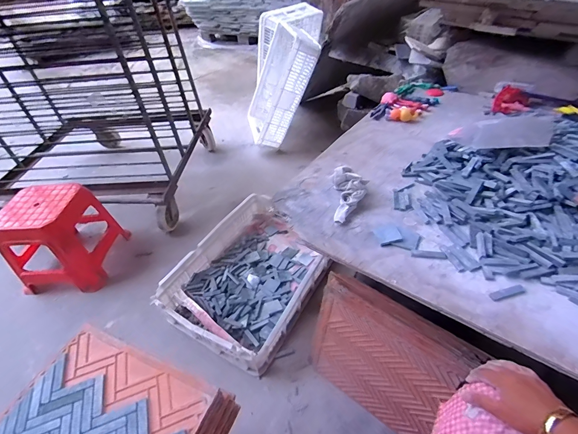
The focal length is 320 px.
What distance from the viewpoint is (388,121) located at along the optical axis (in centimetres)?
100.7

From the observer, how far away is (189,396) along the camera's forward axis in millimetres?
490

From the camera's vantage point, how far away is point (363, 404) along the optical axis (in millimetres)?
817

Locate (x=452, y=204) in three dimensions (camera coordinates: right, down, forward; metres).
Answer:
(0.351, -0.027, 0.677)

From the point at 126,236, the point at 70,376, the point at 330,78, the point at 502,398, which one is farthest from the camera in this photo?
the point at 330,78

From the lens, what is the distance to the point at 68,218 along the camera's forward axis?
1.10 meters

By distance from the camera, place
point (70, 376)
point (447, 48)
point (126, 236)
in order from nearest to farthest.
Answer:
point (70, 376), point (447, 48), point (126, 236)

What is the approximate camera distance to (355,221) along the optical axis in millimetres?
684

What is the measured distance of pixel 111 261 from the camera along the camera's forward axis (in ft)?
4.25

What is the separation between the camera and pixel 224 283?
1.09m

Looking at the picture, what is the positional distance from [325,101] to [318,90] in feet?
0.86

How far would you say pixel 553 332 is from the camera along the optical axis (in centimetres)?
48.4

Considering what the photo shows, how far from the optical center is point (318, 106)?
2.31 metres

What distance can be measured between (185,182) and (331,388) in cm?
107.8

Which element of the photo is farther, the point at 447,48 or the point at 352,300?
the point at 447,48

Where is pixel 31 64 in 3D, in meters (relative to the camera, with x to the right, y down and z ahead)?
(-1.196, -0.708, 1.466)

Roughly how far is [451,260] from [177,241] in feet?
3.50

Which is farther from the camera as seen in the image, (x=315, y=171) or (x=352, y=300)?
(x=315, y=171)

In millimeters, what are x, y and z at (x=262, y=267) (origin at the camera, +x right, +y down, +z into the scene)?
(-97, 181, 1145)

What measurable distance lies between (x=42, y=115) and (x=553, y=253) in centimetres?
202.1

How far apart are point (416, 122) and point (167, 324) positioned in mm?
1035

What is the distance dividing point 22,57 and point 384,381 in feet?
6.38

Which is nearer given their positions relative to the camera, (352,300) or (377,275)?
(377,275)
